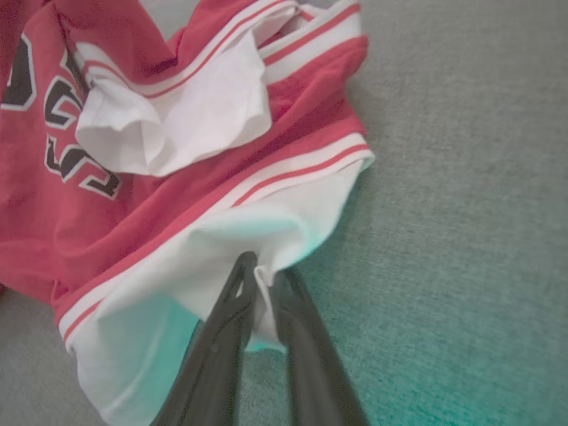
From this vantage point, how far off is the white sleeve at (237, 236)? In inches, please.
Approx. 3.7 in.
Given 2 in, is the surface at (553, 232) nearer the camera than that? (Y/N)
N.
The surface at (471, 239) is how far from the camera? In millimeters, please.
Approx. 101 mm.
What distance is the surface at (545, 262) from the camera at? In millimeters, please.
Approx. 92 mm.
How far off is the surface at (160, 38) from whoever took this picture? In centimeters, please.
Approx. 18.0 cm.
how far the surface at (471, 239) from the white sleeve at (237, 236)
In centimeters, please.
Approx. 7.8 cm.
